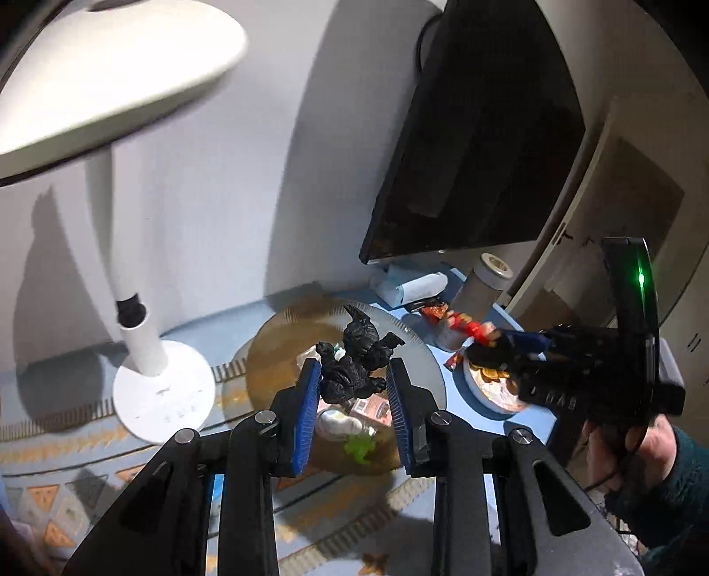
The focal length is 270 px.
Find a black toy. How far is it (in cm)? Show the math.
Location: (345, 376)
Edge pixels: (326, 402), (376, 330)
Span in pixels = sqrt((376 - 326)^2 + (402 - 330)^2) = 88 px
True span: about 4.2 cm
Distance from the camera = focal length * true span / span in pixels = 270 * 4.2 / 88 = 12.9 cm
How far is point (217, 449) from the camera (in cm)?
6.5
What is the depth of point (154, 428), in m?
0.240
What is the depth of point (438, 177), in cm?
33.4
